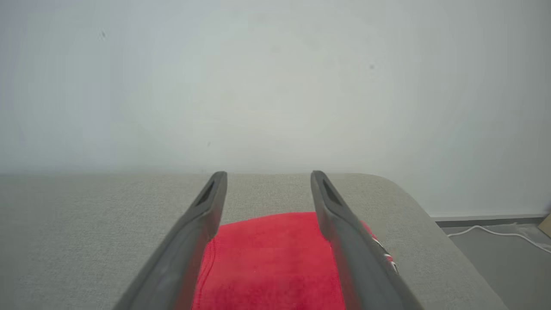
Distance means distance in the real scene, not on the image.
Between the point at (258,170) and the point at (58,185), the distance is 16.3 in.
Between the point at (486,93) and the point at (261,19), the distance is 22.6 in.
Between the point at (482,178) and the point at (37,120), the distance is 49.9 in.
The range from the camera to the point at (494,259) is 24.6 in.
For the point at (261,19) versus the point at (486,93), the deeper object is the point at (486,93).
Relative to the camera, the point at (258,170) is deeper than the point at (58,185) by 9.7 in.
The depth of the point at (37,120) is 19.0 in.
